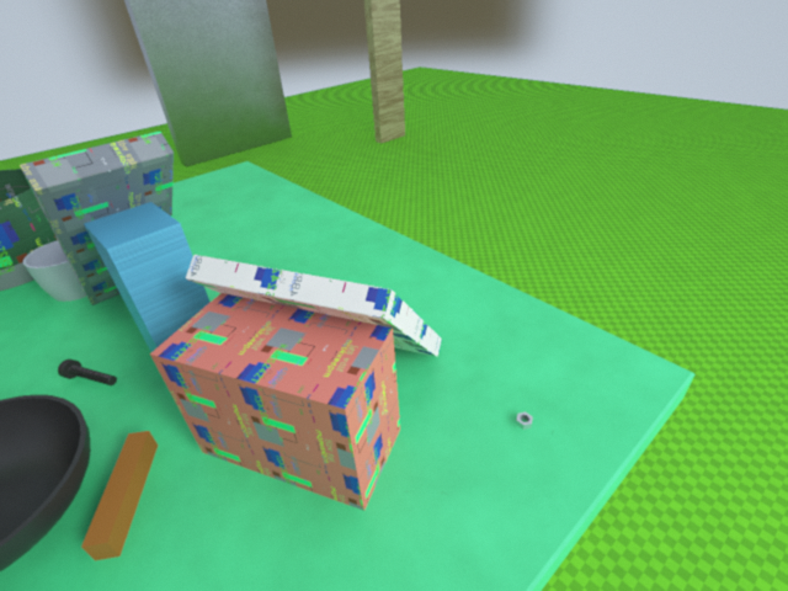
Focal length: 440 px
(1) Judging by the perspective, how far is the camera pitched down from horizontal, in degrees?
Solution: 36 degrees.
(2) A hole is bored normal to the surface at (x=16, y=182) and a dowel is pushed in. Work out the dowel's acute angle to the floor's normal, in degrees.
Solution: 88 degrees.
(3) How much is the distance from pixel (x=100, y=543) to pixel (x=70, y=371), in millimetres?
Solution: 171 mm.
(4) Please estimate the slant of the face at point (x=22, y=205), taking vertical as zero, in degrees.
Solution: 1 degree.
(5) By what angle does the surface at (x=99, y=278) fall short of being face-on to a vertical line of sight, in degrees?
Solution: 47 degrees.
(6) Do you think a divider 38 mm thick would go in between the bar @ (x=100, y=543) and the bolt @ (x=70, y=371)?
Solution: Yes.
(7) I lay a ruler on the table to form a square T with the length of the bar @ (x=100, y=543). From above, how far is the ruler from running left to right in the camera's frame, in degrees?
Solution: 6 degrees.
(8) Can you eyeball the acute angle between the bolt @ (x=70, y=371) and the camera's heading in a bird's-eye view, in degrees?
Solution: 68 degrees.
